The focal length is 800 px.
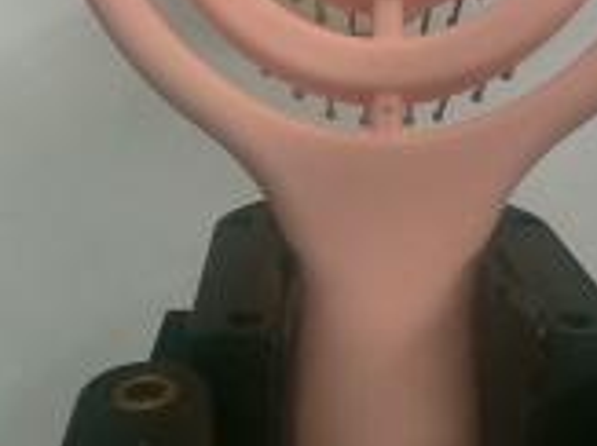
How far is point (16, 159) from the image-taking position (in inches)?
10.29

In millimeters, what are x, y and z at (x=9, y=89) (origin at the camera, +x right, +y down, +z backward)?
(-99, -46, -274)

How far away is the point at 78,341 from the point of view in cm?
23.2

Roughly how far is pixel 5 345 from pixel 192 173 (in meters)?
0.077

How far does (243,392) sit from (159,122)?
0.673 feet

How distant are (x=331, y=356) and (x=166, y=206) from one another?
0.177m

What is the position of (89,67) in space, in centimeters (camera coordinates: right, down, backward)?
(-7.2, -5.3, -27.5)

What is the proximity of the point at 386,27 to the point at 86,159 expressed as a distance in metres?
0.198

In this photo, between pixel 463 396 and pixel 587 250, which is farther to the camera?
pixel 587 250

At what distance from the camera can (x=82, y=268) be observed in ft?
0.796

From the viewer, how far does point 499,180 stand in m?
0.079

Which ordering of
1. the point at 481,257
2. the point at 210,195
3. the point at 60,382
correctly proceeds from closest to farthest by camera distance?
the point at 481,257 → the point at 60,382 → the point at 210,195

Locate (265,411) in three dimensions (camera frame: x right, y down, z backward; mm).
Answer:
(-3, 16, -68)

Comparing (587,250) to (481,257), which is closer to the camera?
(481,257)

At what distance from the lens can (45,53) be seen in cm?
27.9

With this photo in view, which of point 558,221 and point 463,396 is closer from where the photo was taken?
point 463,396

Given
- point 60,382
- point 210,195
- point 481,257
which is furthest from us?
point 210,195

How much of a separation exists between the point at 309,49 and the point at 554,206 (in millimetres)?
181

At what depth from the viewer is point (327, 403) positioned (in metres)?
0.079

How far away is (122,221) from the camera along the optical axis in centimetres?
24.8

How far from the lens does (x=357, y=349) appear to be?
0.257 ft

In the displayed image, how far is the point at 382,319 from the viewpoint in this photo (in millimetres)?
78

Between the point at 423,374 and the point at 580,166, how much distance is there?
185mm
